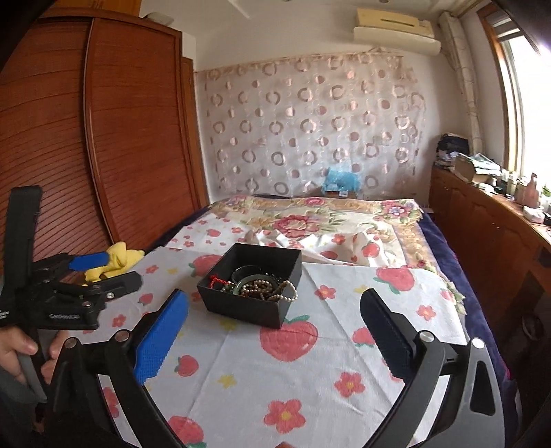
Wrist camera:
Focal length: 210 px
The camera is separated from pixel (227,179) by 229.9 centimetres.
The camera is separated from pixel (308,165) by 202.7 centimetres.
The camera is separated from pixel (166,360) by 22.8 centimetres.
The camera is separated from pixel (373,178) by 188.0 centimetres.
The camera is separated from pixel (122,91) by 66.9 centimetres.
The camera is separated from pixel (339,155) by 191.8 centimetres.
